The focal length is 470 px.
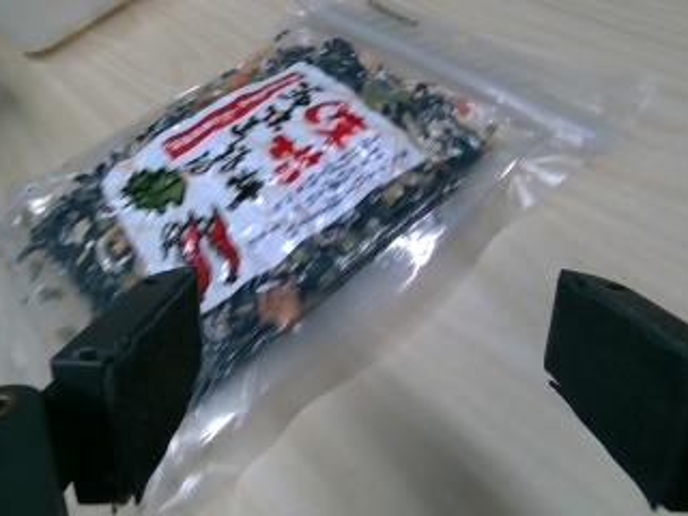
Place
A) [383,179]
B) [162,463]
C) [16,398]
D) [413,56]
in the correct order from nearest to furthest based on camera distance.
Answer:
[16,398], [162,463], [383,179], [413,56]

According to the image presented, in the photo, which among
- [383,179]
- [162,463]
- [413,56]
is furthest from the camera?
[413,56]

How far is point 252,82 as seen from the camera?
0.786 ft

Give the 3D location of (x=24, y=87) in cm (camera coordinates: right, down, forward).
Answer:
(-21.1, -11.3, 30.0)

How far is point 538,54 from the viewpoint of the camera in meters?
0.232

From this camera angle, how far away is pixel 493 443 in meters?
0.145

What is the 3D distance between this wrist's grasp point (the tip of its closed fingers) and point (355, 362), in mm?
61

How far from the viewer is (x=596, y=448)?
14.1 centimetres

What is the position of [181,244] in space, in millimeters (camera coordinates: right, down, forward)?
(-66, -6, 188)

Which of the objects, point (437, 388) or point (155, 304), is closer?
point (155, 304)

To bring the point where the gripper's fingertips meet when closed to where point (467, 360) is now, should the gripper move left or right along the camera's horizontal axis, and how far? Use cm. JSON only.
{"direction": "right", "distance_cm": 3.7}

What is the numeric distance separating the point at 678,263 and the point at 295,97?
0.170 m

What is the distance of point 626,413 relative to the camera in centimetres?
7.6

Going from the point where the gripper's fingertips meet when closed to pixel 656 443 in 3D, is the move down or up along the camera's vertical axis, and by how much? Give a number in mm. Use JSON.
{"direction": "down", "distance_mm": 21}

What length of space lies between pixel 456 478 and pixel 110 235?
164 millimetres

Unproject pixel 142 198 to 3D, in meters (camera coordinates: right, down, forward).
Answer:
(-0.089, -0.026, 0.204)

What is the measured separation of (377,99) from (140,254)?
128 mm

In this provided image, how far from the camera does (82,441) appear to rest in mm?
62

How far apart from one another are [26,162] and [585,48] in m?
0.302

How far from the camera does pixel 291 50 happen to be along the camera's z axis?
0.849ft

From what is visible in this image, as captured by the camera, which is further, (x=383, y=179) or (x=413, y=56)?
(x=413, y=56)

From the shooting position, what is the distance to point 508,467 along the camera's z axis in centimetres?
14.1

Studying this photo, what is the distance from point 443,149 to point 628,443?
0.484 feet

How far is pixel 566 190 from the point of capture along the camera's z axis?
189mm

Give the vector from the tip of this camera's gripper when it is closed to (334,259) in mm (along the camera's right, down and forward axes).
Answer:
(-9, -6, 64)

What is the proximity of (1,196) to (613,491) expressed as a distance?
302mm

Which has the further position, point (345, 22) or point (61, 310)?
point (345, 22)
